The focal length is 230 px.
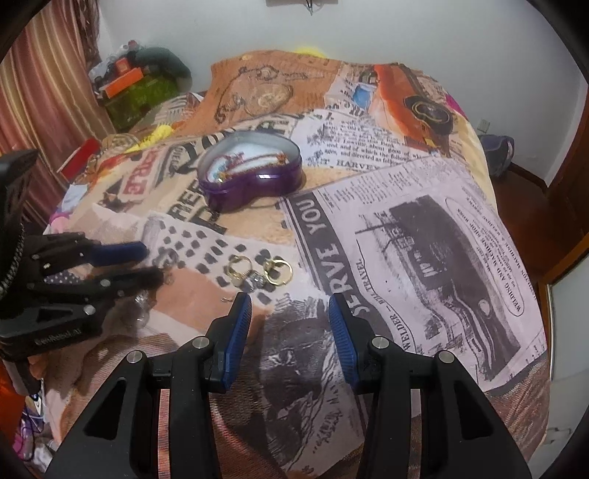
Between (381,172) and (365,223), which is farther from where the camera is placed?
(381,172)

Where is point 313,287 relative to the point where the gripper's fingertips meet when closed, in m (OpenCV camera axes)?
(0.016, -0.007, 0.021)

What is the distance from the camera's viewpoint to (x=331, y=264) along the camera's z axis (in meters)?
0.158

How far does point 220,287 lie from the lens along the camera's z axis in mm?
155

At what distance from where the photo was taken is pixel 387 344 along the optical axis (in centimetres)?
7.4

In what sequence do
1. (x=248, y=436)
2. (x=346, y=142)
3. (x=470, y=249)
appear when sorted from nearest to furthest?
(x=248, y=436) → (x=470, y=249) → (x=346, y=142)

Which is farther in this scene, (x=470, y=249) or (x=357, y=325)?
(x=470, y=249)

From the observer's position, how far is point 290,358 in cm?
10.7

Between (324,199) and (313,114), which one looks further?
(313,114)

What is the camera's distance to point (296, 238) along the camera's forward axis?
0.578ft

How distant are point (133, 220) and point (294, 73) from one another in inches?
21.48

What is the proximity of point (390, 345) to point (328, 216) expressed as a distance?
0.424 ft

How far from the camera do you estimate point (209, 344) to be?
0.075 m

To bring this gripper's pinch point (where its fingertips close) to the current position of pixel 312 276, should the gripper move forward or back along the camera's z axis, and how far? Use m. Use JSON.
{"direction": "forward", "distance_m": 0.026}

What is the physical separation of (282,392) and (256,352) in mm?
26

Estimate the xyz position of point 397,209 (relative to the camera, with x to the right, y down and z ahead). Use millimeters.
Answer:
(97, -30, 183)

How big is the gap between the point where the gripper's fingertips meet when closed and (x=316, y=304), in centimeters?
2.2

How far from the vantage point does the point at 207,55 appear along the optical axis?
3.596ft

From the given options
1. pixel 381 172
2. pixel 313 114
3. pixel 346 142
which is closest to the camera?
pixel 381 172

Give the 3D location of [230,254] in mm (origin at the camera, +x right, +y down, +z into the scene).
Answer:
(-45, 9, 177)

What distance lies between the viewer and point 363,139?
0.815ft

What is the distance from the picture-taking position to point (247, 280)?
16.0 centimetres

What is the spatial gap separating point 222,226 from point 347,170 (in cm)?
13.8

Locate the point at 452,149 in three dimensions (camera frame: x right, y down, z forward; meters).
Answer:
(0.379, -0.215, 0.386)

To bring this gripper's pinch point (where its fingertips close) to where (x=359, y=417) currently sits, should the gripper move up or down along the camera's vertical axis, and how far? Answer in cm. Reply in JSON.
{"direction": "down", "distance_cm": 5.5}

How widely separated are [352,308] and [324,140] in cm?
20.1

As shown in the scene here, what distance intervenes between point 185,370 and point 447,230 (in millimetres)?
204
